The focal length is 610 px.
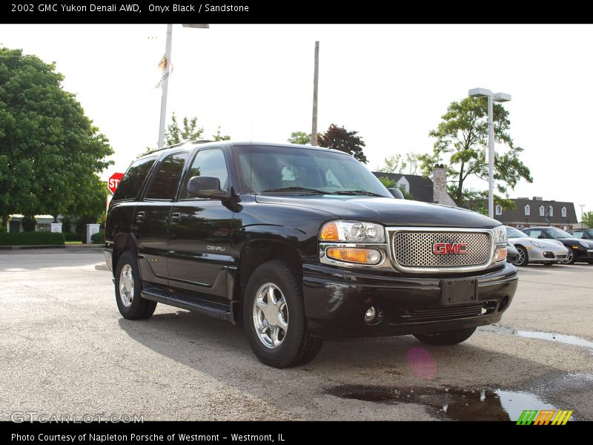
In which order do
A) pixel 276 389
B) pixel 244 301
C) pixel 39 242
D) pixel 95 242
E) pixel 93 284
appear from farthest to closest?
1. pixel 95 242
2. pixel 39 242
3. pixel 93 284
4. pixel 244 301
5. pixel 276 389

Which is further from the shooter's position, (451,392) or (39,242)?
(39,242)

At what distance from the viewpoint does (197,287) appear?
593 centimetres

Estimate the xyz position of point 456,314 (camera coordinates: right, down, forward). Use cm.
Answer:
(125, 72, 479)

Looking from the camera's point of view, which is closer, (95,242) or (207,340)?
(207,340)

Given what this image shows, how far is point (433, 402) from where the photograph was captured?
13.1ft

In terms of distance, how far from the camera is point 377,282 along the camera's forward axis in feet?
14.5

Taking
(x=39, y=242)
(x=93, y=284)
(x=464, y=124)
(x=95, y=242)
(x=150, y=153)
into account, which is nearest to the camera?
(x=150, y=153)

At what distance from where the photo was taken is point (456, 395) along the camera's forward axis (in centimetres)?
418

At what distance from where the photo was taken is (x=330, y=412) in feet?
12.3

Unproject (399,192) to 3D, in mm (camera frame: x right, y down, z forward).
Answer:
(1147, -333, 6805)

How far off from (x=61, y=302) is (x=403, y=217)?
5.89 m

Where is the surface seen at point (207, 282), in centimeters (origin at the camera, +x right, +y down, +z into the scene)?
(-83, 57, 575)

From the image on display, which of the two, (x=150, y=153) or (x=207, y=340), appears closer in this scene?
(x=207, y=340)

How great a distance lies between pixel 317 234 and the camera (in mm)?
4590

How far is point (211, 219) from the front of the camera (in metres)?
5.75

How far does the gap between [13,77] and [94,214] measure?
17766mm

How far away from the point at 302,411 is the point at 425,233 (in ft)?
5.66

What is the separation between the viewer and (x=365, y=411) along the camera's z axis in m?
3.77

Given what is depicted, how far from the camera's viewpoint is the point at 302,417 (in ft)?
11.9

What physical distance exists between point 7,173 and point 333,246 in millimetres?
30741

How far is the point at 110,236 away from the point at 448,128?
4509 cm

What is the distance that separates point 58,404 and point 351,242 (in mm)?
2242
